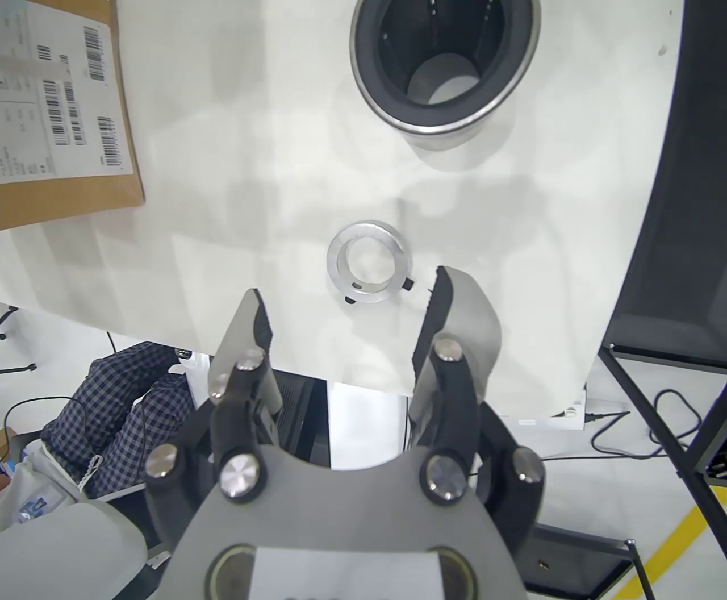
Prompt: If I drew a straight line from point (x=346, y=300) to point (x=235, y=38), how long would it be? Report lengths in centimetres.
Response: 17.0 cm

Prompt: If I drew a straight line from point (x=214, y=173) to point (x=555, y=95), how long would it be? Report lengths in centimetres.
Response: 20.4 cm

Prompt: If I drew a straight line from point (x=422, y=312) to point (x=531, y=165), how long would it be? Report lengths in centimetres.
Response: 10.0 cm

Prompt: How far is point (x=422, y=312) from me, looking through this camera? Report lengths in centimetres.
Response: 17.6 cm

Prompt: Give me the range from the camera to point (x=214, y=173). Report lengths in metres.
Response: 0.187 m

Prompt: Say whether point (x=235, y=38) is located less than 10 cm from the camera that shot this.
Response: No

